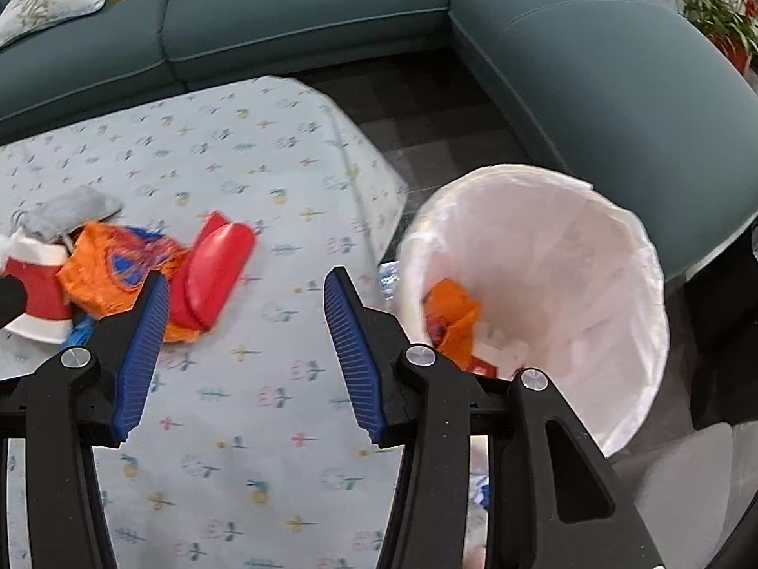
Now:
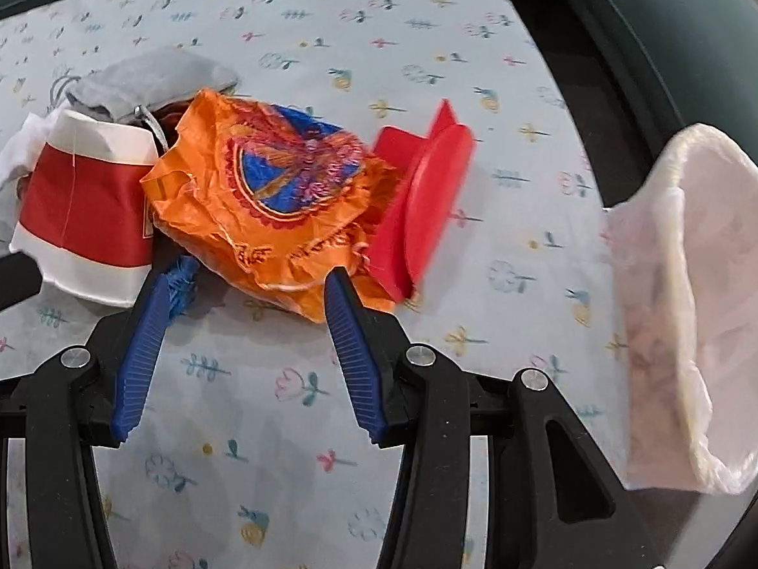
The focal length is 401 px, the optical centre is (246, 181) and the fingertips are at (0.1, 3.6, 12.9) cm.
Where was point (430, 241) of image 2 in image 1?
[218, 296]
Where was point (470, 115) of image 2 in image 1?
[263, 210]
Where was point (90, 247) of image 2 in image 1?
[37, 311]
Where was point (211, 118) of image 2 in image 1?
[94, 237]
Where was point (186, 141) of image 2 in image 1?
[80, 250]
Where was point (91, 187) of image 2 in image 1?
[34, 279]
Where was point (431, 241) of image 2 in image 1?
[219, 295]
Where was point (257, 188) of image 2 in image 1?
[120, 273]
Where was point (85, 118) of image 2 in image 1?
[29, 241]
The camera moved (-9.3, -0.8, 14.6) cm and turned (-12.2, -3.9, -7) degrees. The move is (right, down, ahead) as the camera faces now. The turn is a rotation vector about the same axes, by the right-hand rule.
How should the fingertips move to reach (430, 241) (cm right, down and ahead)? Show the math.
In image 1: (218, 296)
Lens distortion: too large to triangulate
Estimated depth ≈ 16.6 cm
Right of the camera ≈ 8.3 cm
Down from the camera ≈ 2.7 cm
Offset = (right, down, depth) - fingertips = (8.3, 2.7, 16.6) - (0.1, 3.6, 12.9) = (8.2, -0.9, 3.7) cm
Would the fingertips close on that exact spot? no
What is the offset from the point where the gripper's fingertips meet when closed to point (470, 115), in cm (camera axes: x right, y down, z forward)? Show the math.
In image 1: (263, 210)
Lens distortion: too large to triangulate
Estimated depth ≈ 21.2 cm
Right of the camera ≈ 13.5 cm
Down from the camera ≈ -4.0 cm
Offset = (right, down, depth) - fingertips = (13.5, -4.0, 21.2) - (0.1, 3.6, 12.9) = (13.4, -7.6, 8.3) cm
Would the fingertips close on that exact spot? no
